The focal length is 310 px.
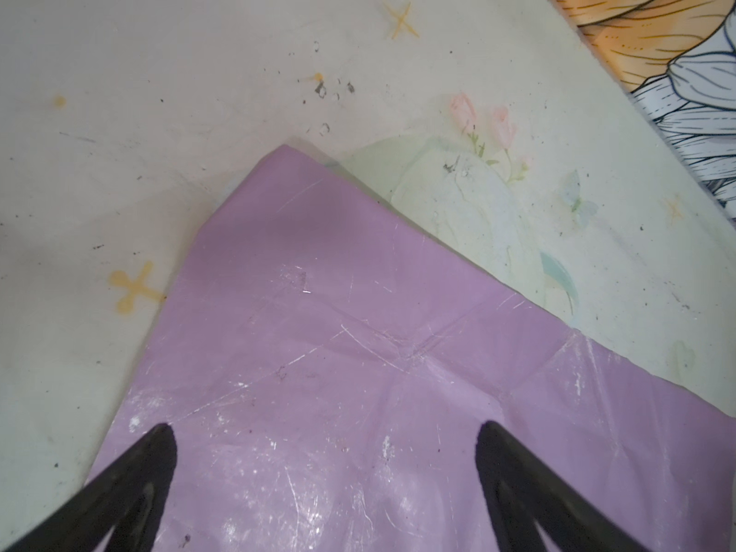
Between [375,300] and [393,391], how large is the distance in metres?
0.052

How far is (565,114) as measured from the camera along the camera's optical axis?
278 mm

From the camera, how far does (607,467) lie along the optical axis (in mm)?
280

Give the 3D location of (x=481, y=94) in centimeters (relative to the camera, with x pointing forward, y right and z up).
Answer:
(23.4, 8.0, 12.4)

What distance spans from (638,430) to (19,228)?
441 millimetres

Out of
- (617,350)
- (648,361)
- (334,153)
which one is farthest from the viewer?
(648,361)

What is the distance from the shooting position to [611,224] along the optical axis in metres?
0.300

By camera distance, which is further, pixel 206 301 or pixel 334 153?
pixel 334 153

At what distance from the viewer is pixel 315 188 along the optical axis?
171 millimetres

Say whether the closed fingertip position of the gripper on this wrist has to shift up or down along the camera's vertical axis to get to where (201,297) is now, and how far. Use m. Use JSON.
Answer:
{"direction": "up", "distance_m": 0.038}

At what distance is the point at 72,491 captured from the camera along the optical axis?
115mm

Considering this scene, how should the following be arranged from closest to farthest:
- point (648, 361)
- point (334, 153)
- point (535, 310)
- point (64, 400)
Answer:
point (64, 400) → point (334, 153) → point (535, 310) → point (648, 361)

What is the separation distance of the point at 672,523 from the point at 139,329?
1.475 ft

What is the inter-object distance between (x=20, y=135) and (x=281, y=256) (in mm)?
119

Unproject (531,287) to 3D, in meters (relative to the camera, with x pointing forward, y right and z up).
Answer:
(0.249, 0.119, -0.007)

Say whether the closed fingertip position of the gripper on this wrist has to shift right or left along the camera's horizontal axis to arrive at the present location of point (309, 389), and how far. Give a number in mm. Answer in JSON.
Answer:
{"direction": "left", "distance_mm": 19}

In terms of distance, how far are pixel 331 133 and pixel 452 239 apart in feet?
0.333

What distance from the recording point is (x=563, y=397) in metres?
0.260

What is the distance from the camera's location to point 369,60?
19.1cm

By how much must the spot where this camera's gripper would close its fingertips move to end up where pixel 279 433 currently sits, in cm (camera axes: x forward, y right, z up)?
(6.2, -3.3, -2.7)

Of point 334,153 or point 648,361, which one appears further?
point 648,361

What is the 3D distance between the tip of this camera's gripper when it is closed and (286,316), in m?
0.078

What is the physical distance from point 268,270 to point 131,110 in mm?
94

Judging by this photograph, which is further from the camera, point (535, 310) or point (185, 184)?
point (535, 310)

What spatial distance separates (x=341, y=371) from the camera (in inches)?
6.85

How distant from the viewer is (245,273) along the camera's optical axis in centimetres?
15.1

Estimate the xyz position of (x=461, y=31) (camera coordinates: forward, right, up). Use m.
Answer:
(0.228, 0.065, 0.164)
